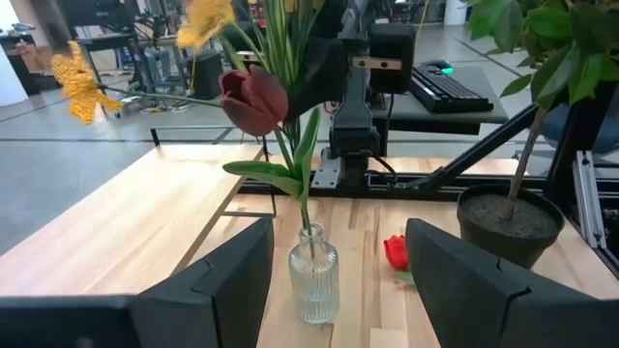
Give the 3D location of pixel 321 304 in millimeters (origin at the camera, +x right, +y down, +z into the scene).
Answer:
(11, 153, 375)

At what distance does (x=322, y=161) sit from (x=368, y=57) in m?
0.428

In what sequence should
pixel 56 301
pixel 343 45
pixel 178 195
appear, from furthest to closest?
pixel 178 195 > pixel 343 45 > pixel 56 301

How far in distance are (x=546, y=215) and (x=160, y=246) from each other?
46.3 cm

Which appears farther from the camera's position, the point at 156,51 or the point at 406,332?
the point at 156,51

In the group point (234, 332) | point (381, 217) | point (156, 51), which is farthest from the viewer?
point (156, 51)

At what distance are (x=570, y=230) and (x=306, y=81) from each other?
509 millimetres

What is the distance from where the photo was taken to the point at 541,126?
35.8 cm

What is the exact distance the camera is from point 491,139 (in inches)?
20.50

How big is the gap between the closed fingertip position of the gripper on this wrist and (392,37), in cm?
21.0

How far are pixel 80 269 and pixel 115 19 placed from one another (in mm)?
4110

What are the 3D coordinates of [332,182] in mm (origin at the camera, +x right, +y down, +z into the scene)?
(40, 10, 633)

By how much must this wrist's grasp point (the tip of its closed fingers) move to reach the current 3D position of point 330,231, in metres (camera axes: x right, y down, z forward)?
(0.021, 0.074, 0.429)

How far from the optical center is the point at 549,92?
269mm

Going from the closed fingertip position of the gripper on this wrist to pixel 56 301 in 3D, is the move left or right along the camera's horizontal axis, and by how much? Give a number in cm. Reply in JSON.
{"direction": "left", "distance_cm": 3.9}

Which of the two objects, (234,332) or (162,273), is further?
(162,273)

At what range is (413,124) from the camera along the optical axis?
0.831 m

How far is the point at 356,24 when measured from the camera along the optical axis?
1.015 ft

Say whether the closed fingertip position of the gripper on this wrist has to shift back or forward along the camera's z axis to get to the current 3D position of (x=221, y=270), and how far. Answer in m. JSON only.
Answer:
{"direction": "back", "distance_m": 0.042}

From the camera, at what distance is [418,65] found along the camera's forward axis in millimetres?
1164

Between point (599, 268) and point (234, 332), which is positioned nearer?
point (234, 332)

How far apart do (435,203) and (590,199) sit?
228 mm

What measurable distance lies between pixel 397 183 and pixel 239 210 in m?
0.314

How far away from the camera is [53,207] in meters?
2.163

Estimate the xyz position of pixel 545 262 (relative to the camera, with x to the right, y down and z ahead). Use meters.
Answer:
(0.335, 0.123, 0.445)

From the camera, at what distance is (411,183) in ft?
1.981

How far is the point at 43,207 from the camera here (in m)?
2.172
